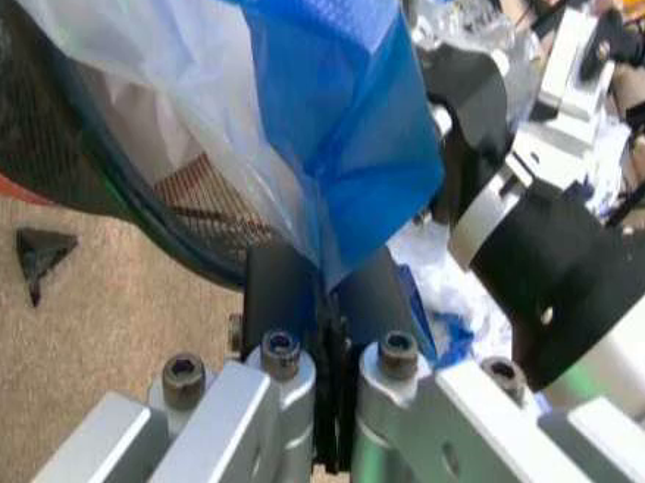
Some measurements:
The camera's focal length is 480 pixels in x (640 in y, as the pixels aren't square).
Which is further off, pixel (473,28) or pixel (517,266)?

pixel (473,28)

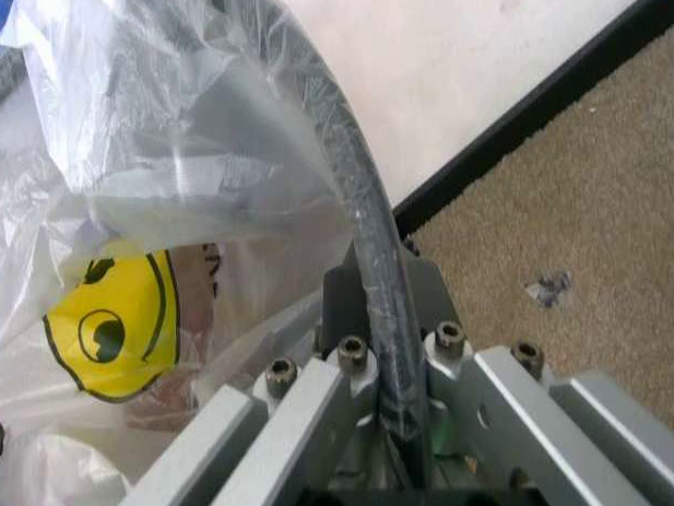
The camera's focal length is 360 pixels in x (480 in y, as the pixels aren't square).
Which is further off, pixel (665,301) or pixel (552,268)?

pixel (552,268)

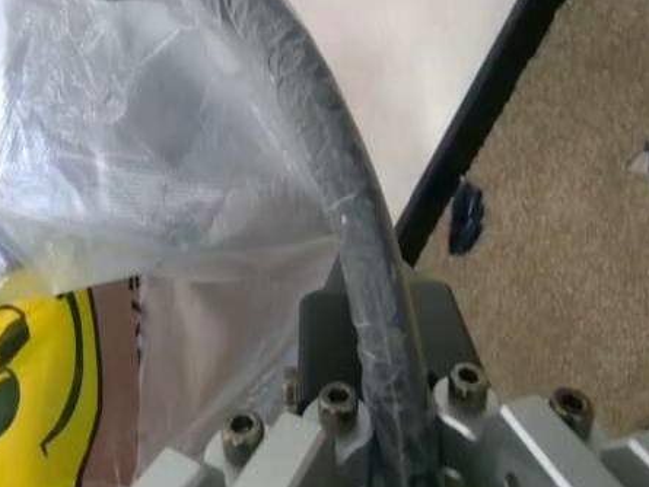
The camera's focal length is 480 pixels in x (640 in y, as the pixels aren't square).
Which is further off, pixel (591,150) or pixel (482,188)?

pixel (482,188)

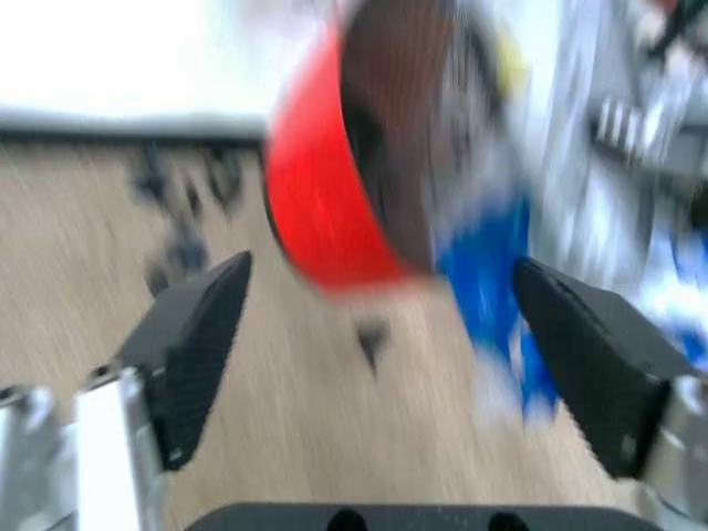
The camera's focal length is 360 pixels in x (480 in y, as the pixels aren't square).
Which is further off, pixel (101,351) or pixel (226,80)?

pixel (226,80)

